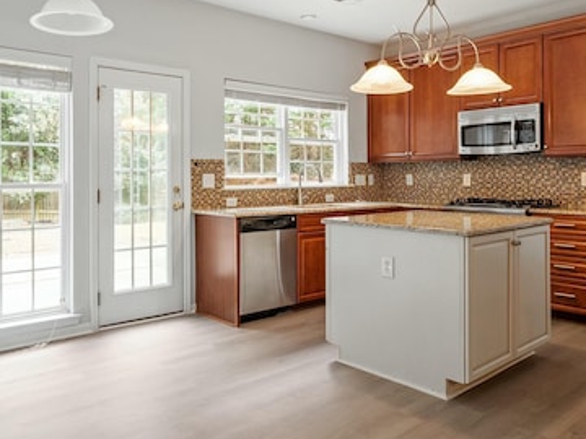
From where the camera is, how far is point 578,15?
4682 millimetres

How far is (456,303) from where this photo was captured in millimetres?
2921

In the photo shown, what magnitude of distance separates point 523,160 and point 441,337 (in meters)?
3.11

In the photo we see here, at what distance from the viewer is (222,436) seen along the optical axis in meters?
2.52

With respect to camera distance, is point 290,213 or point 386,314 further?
point 290,213

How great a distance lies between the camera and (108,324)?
4212 millimetres

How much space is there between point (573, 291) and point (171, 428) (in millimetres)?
3503

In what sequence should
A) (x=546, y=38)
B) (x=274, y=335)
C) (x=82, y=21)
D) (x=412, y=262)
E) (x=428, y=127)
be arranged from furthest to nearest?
(x=428, y=127), (x=546, y=38), (x=274, y=335), (x=412, y=262), (x=82, y=21)

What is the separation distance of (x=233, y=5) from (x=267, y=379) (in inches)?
130

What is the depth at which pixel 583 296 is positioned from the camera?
453 cm

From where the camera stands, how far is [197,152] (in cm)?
472

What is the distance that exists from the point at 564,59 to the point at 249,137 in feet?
9.42

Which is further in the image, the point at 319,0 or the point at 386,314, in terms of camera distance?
the point at 319,0

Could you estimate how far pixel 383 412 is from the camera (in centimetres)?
283

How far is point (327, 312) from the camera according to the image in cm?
363

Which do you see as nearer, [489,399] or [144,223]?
[489,399]

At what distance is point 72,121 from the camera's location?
3886 millimetres

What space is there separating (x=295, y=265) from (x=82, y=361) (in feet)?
6.59

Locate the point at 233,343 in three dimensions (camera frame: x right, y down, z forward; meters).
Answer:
(-0.44, 0.89, 3.90)

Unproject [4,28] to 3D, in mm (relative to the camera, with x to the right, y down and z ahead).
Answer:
(-2018, -1334, 3503)

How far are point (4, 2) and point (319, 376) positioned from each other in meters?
3.28

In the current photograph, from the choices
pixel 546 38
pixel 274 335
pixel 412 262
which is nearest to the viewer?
pixel 412 262

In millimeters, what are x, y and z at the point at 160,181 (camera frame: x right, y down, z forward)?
(-1140, -330, 4488)
